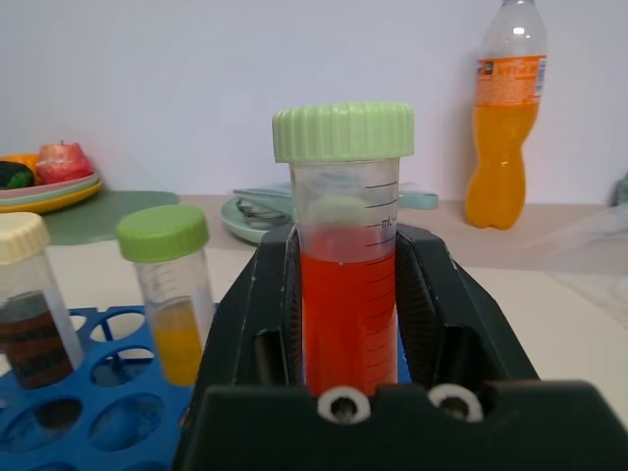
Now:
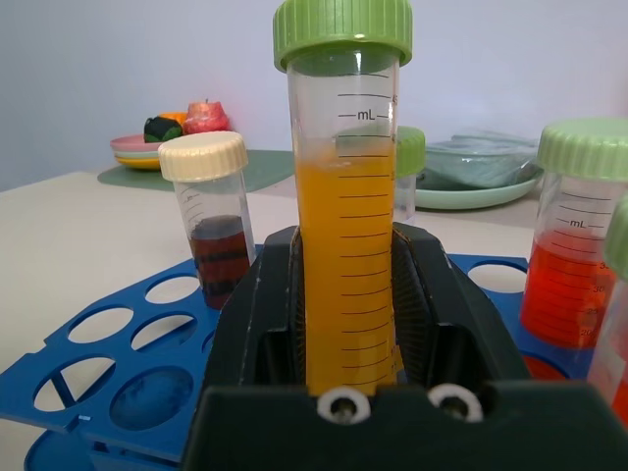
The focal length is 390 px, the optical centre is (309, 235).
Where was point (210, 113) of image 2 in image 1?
[66, 155]
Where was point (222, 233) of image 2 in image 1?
[19, 316]
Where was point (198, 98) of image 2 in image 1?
[51, 141]
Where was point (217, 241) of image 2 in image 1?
[14, 326]
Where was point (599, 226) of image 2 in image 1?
hidden
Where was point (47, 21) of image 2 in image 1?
out of view
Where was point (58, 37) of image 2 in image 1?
out of view
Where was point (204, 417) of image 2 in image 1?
on the gripper
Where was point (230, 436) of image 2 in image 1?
on the gripper
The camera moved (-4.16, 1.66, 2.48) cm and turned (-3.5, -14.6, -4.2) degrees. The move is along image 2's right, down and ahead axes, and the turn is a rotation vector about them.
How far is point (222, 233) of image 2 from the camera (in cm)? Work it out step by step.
In image 1: (19, 316)
Lens distortion: small
Corrected for the turn = (19, 316) rotated by (3.5, 14.6, 4.2) degrees = (149, 267)
Shift in x = 149 − 222 = -73 px
Pixels from centre = 149 − 309 = -160 px
Depth = (focal length × move right − pixels from centre × move ahead) / shift = (390 × (-4.16) − (-160) × 2.48) / (-73) = (-1622.4 − (-396.8)) / (-73) = -1225.6 / (-73) = 16.8 cm
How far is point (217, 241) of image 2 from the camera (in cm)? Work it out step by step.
In image 1: (14, 326)
Lens distortion: small
Corrected for the turn = (14, 326) rotated by (3.5, 14.6, 4.2) degrees = (145, 275)
Shift in x = 145 − 217 = -72 px
Pixels from centre = 145 − 309 = -164 px
Depth = (focal length × move right − pixels from centre × move ahead) / shift = (390 × (-4.16) − (-164) × 2.48) / (-72) = (-1622.4 − (-406.72)) / (-72) = -1215.68 / (-72) = 16.9 cm
